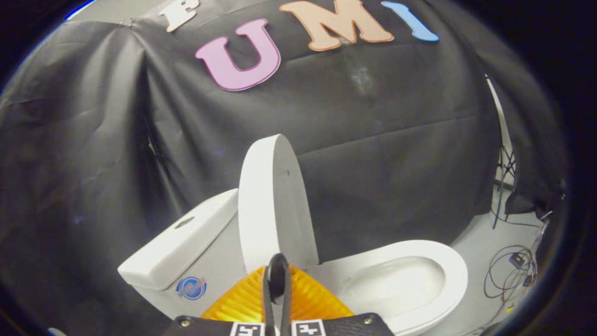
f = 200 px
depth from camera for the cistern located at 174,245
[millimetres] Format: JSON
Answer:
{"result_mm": 214}
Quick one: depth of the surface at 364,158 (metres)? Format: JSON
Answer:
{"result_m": 0.690}
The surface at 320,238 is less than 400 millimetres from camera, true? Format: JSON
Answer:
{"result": false}
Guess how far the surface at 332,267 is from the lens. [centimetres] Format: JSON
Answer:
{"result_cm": 49.4}
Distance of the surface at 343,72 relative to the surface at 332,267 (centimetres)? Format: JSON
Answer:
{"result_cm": 71.6}
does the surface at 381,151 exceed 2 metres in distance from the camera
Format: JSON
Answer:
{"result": false}
